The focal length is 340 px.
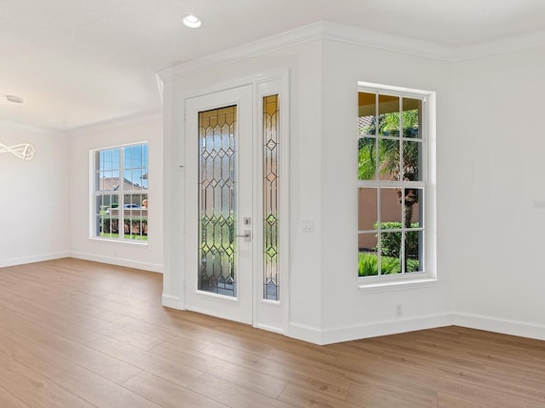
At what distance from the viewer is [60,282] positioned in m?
5.14

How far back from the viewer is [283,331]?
3.15 metres

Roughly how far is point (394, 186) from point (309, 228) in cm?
105

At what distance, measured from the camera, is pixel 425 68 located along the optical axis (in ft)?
11.0

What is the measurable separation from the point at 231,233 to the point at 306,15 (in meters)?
2.15

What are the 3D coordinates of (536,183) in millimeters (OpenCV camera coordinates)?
(2463, -191, 3175)

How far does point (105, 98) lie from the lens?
499cm

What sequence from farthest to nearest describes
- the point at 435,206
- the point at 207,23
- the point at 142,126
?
the point at 142,126 > the point at 435,206 > the point at 207,23

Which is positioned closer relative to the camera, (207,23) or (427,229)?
(207,23)

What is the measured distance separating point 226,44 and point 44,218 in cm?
593

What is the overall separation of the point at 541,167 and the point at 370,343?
89.5 inches

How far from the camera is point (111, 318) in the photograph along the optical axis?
3.60m

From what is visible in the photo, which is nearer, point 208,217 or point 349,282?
point 349,282

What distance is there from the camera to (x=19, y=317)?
141 inches

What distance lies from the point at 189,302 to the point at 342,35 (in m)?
3.18

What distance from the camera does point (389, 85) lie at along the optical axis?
3.24m

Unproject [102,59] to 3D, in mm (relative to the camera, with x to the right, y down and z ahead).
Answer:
(-1847, -1570, 3606)

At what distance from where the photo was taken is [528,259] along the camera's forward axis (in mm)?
3205

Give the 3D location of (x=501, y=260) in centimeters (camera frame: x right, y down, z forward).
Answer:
(223, 55, 331)

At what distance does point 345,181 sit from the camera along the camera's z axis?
3.08 meters

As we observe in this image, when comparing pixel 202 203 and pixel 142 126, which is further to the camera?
pixel 142 126

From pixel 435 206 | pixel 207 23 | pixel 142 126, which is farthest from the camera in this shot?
pixel 142 126

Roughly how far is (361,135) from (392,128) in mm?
397
